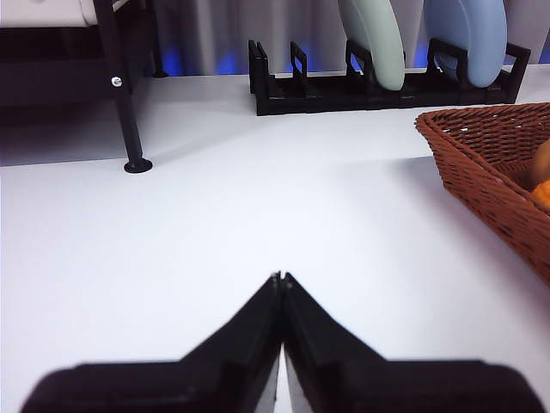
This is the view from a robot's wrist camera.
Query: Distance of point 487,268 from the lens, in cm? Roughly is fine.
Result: 30
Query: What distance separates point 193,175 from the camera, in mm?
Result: 411
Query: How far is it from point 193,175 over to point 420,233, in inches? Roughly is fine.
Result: 9
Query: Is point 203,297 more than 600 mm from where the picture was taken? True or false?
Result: false
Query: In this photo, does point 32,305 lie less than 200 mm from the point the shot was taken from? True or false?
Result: false
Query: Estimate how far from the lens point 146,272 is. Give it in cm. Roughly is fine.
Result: 29
